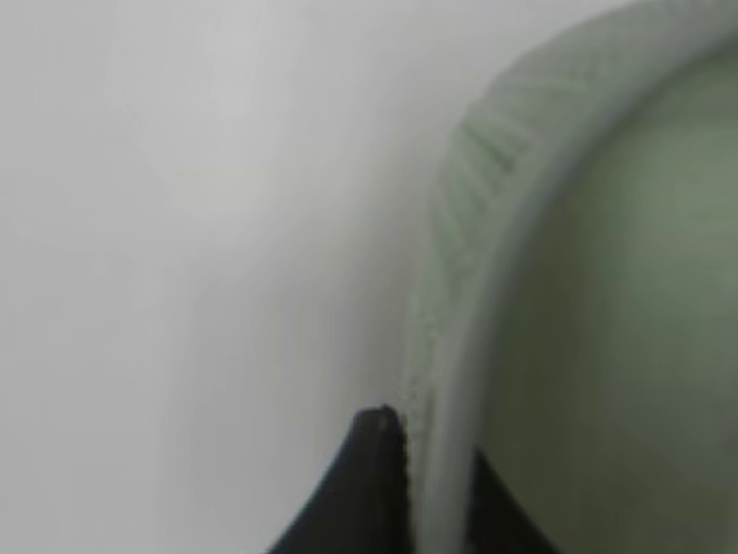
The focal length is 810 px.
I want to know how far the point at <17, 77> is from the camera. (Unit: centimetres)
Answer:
Roughly 22.3 centimetres from the viewpoint.
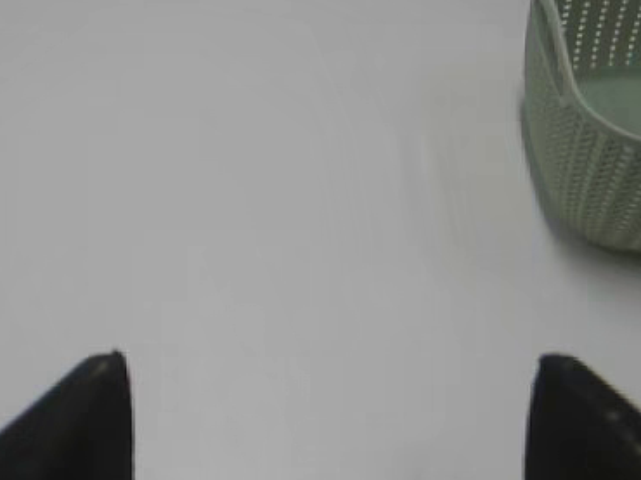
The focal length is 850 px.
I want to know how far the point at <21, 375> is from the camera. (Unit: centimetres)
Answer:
Roughly 37.7 centimetres from the viewpoint.
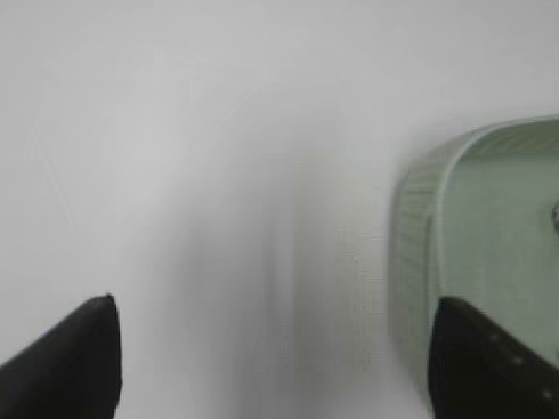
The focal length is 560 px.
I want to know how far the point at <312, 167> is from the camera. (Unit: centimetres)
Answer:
Roughly 30.3 centimetres from the viewpoint.
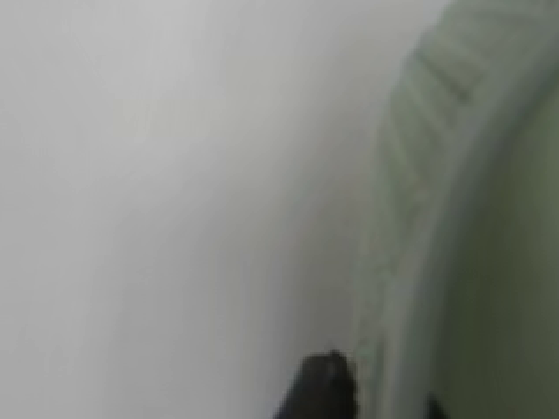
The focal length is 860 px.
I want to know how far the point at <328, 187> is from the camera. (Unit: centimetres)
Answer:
Roughly 23.3 centimetres from the viewpoint.
